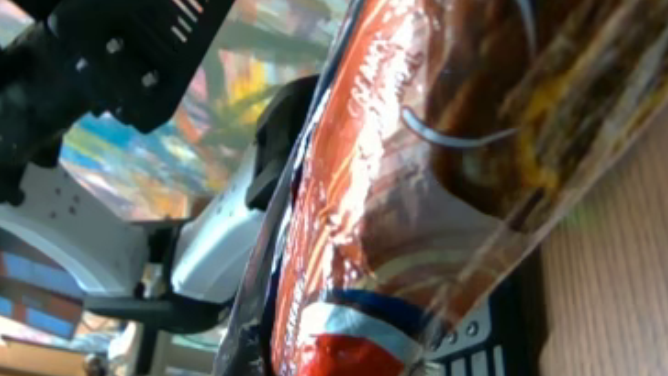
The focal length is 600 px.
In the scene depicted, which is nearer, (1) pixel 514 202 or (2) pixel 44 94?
(1) pixel 514 202

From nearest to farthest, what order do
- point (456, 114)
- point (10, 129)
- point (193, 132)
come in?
point (456, 114), point (10, 129), point (193, 132)

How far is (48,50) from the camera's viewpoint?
0.257 m

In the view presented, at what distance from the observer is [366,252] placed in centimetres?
6.2

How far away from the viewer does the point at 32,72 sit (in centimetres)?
29.1

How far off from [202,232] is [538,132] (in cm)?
41.3

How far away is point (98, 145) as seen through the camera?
1446 mm

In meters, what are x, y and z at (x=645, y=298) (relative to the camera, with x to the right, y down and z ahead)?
(0.144, 0.051, 0.293)

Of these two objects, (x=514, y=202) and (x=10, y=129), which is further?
(x=10, y=129)

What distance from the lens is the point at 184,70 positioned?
0.251 meters

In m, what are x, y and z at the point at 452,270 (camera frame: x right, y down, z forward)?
(0.012, 0.008, 0.062)

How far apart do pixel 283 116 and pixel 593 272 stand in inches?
7.51

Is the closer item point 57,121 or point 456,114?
point 456,114

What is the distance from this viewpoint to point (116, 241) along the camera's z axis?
0.496 metres

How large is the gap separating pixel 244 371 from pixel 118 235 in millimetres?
455

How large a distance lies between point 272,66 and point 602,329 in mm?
951

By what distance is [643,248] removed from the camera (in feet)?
0.987

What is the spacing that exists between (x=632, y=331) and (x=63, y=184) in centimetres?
38.1

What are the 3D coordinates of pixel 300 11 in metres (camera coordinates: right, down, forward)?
(-0.062, -0.312, 1.040)

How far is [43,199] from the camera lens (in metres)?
0.419

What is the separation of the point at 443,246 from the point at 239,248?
0.372 metres

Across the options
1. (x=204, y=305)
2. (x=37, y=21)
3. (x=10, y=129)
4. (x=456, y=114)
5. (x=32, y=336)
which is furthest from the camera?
(x=32, y=336)

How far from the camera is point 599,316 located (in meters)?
0.314
